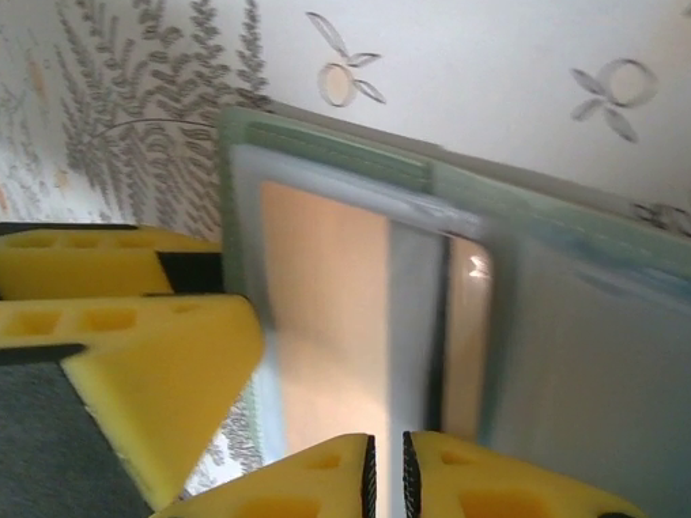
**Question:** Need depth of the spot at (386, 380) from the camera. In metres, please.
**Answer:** 0.108 metres

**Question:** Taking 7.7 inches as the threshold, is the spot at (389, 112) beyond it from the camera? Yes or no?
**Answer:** no

